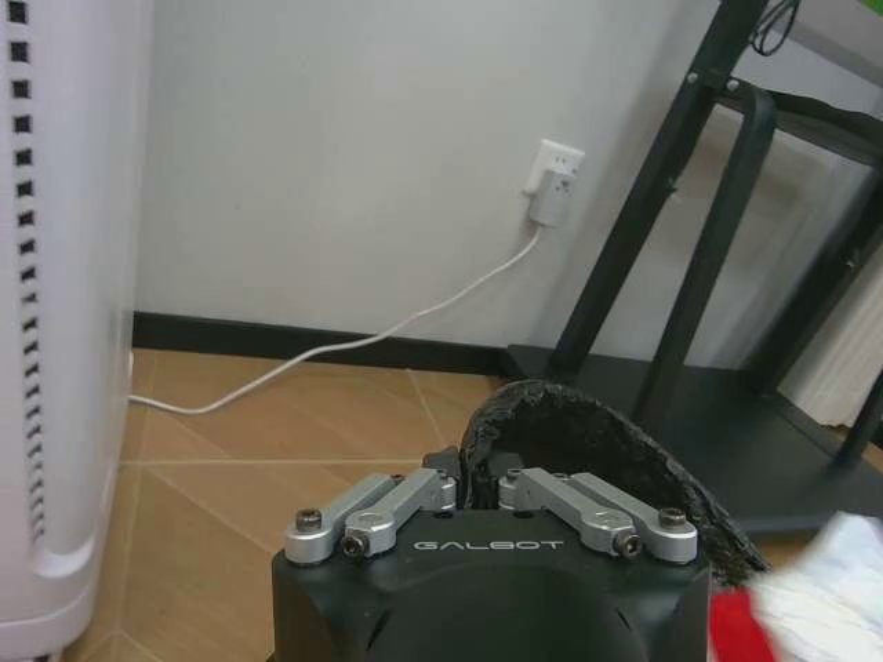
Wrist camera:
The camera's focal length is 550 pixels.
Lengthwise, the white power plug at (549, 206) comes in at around 8.3 cm.
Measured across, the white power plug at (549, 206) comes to 5.6 cm.
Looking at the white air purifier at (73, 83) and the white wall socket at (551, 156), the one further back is the white wall socket.
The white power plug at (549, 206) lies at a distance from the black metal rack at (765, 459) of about 56.5 cm.
